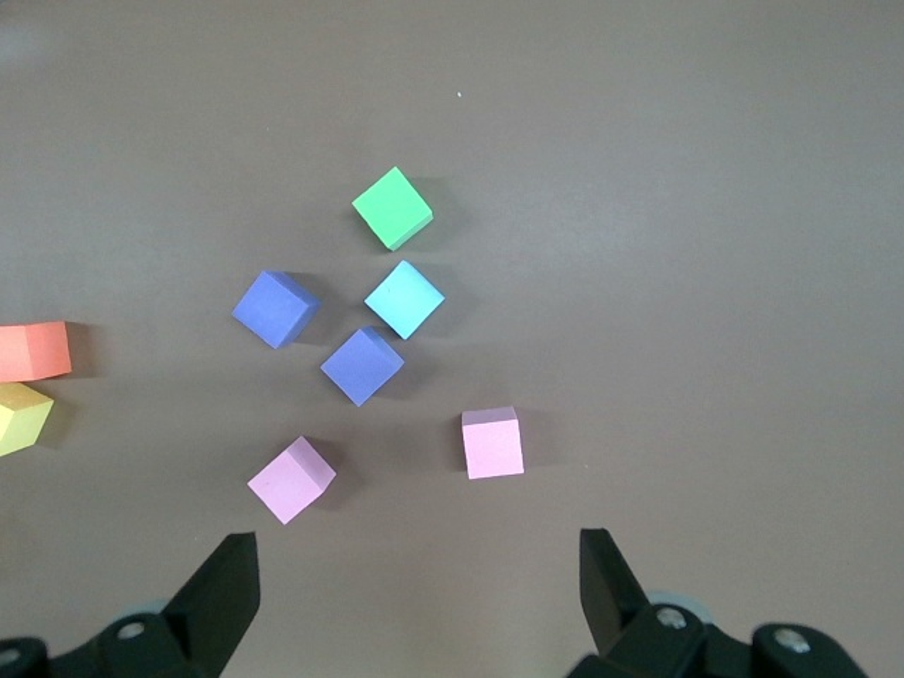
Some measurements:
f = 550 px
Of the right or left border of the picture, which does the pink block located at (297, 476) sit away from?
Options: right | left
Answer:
right
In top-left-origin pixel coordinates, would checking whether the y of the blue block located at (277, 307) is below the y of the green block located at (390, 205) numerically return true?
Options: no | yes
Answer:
no
